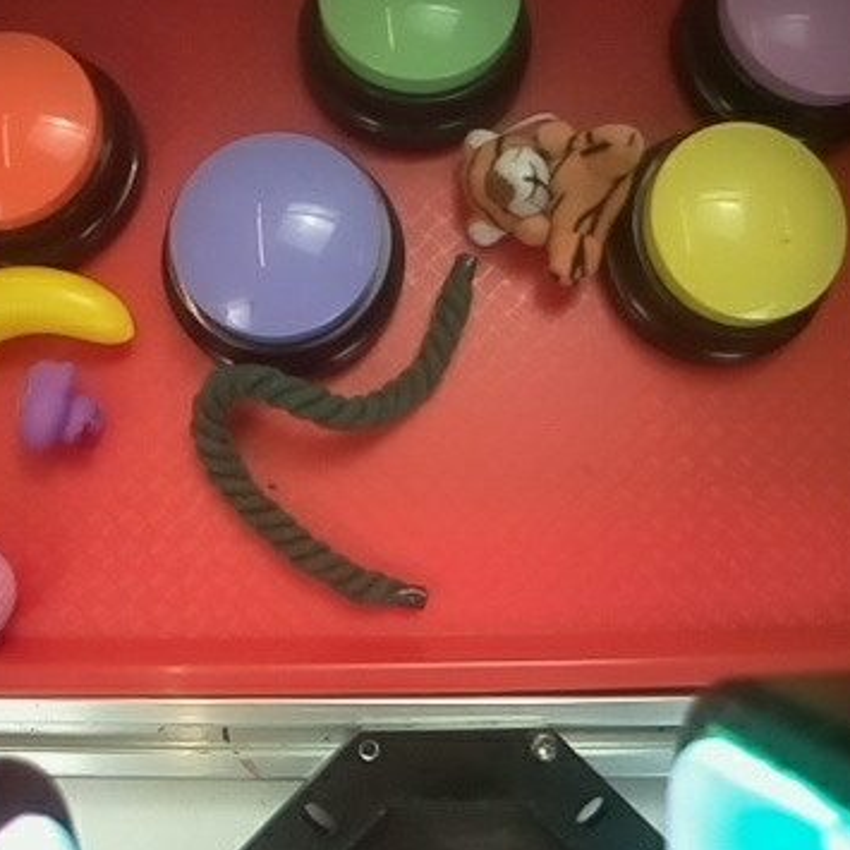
[request] Relative to the photo, should the lavender button at 283,235 be pushed down or up so it arrives at the tray at 738,585?
[reply] down
[request] In image coordinates, is the green button at 417,13 located right or left of the lavender button at 283,235?
[reply] right
[request] The tray at 738,585 is fixed in place; which horizontal direction should the green button at 417,13 be shifted to reach it?
[reply] right
[request] Which way in the image, up or down, should the robot move the green button at 417,13 to put it at the lavender button at 283,235?
[reply] down
[request] Is the lavender button at 283,235 narrow enough for fingers limited to a 5 cm opening?
[reply] nope
